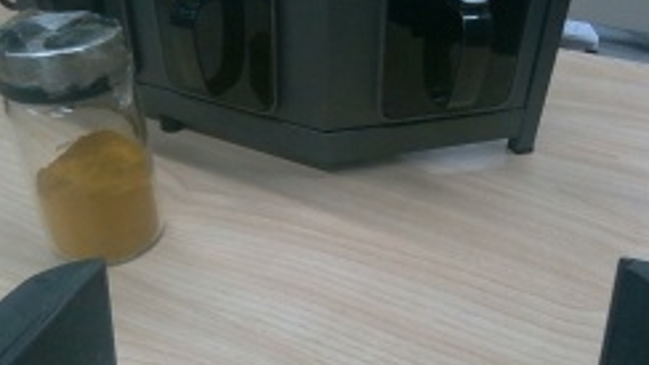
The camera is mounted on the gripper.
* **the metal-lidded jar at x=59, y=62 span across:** 5.4 centimeters
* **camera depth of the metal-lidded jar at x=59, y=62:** 22.5 centimeters
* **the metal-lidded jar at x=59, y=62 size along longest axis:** 11.7 centimeters
